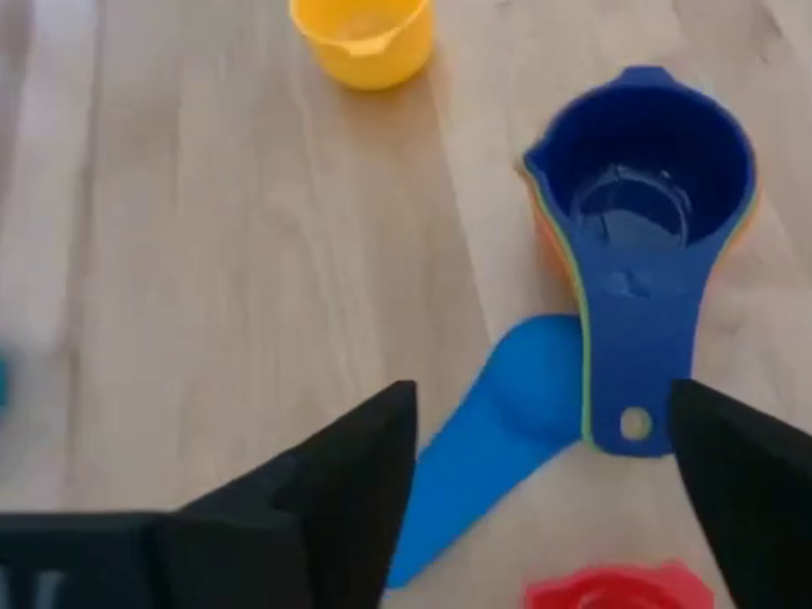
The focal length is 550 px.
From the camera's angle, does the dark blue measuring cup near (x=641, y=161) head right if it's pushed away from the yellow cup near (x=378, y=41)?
yes
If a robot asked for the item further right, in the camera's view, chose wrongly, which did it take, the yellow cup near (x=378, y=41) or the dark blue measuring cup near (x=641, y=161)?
the yellow cup
